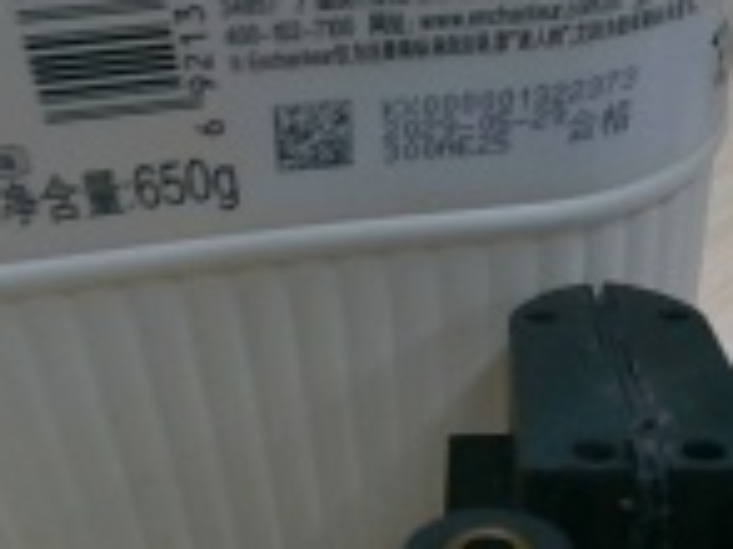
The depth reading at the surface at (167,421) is thirteen centimetres.
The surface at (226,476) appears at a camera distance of thirteen centimetres.
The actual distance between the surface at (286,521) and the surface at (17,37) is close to six centimetres.
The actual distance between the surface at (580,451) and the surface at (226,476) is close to six centimetres.
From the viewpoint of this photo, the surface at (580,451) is eight centimetres away.
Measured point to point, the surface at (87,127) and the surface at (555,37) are five centimetres apart.
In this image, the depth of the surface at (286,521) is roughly twelve centimetres.
